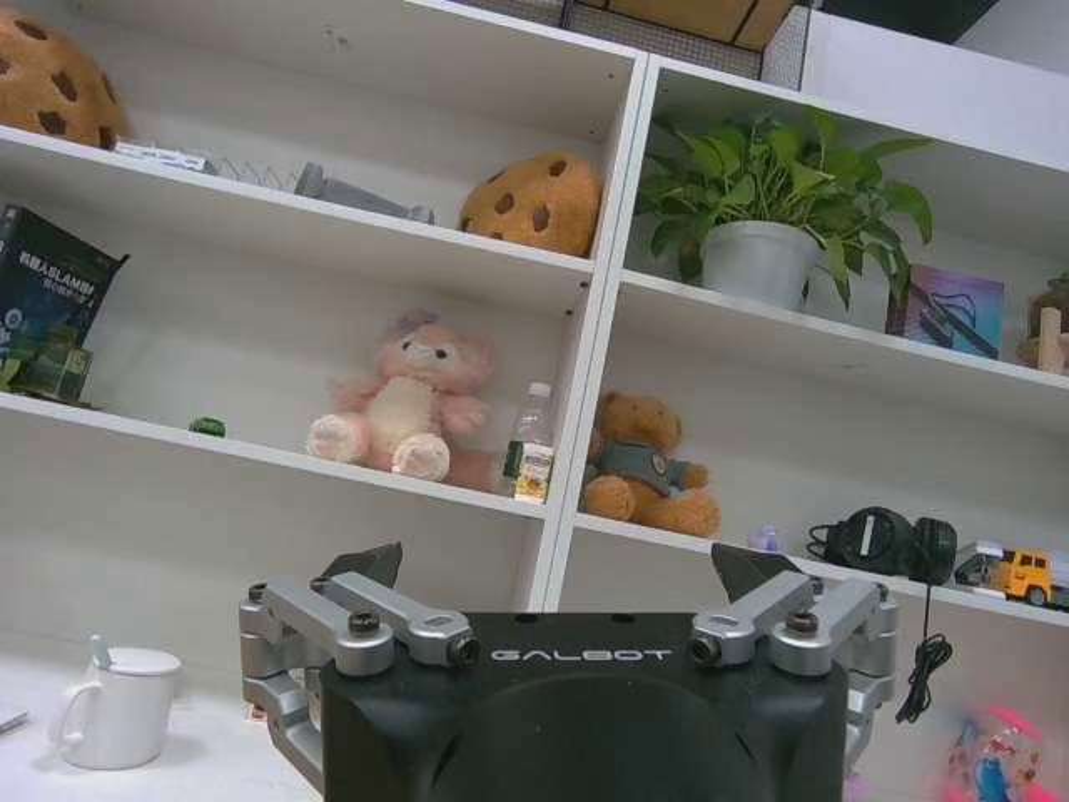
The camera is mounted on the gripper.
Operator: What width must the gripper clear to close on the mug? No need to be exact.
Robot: 10 cm
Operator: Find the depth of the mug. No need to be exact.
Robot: 65 cm
